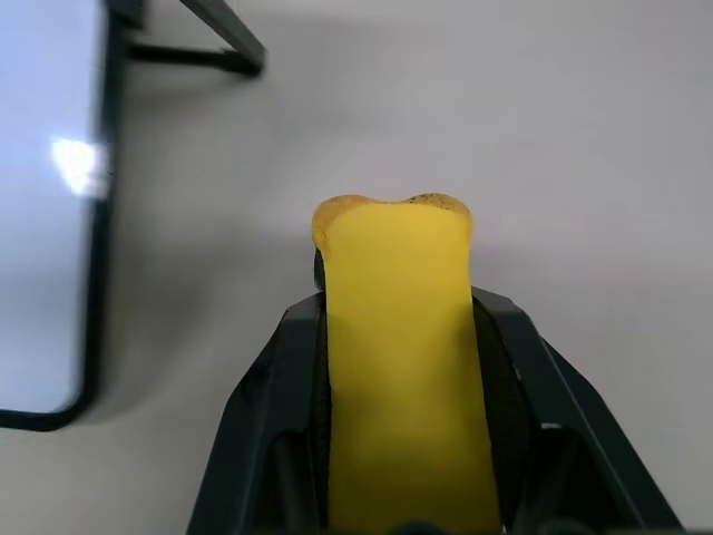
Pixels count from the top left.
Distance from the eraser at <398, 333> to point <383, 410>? 1.4 centimeters
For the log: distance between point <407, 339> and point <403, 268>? 1.4 centimeters
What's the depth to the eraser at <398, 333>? 8.1 centimeters
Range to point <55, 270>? 10.5 centimeters
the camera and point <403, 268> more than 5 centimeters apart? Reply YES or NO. YES
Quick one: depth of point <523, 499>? 6.4 centimeters
